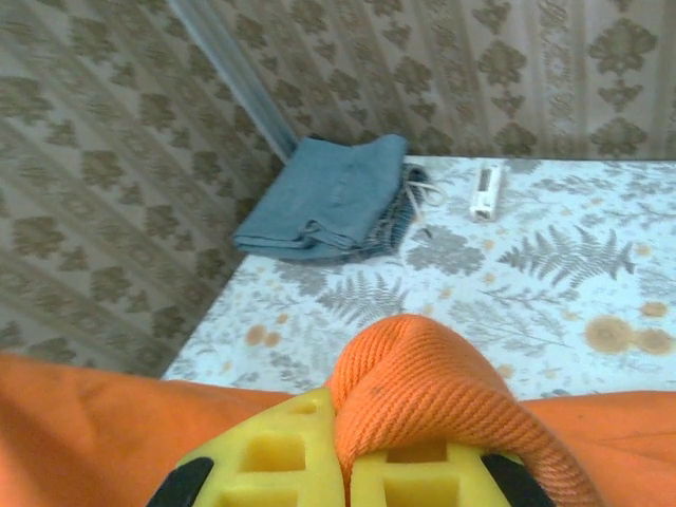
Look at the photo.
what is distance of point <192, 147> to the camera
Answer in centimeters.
78.6 cm

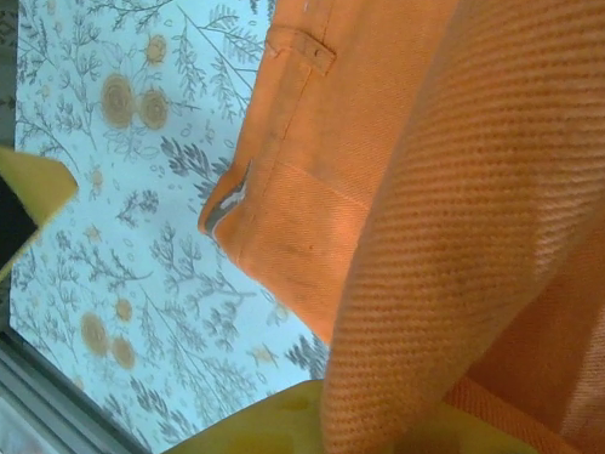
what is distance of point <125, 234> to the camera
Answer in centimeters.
37.4 cm

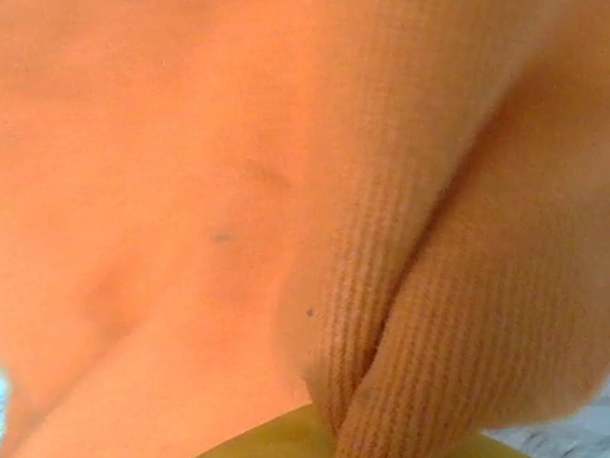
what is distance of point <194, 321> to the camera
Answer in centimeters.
19.7 cm

